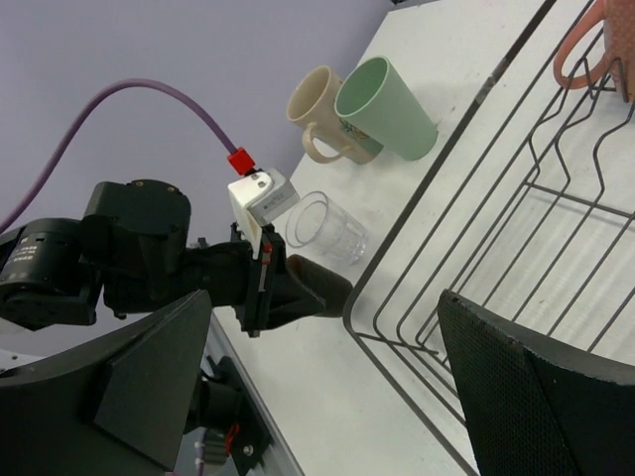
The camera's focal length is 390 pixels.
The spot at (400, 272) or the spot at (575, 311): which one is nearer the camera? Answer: spot at (575, 311)
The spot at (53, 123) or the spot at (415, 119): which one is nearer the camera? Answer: spot at (415, 119)
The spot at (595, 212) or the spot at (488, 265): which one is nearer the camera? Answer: spot at (595, 212)
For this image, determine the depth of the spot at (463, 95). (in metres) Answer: 0.525
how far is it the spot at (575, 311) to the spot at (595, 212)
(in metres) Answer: 0.093
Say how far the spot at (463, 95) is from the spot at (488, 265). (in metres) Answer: 0.256
